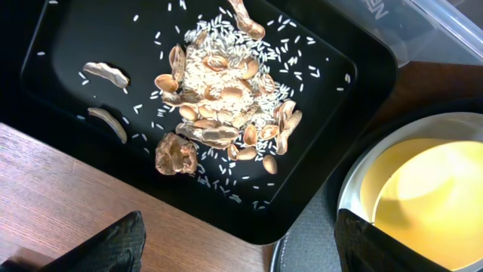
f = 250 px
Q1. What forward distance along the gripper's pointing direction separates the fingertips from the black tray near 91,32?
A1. Something like 141 millimetres.

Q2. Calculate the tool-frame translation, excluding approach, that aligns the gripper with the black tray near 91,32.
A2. Go 121 millimetres left and 61 millimetres up.

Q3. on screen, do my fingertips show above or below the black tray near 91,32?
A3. The fingertips appear below the black tray near 91,32 in the photo.

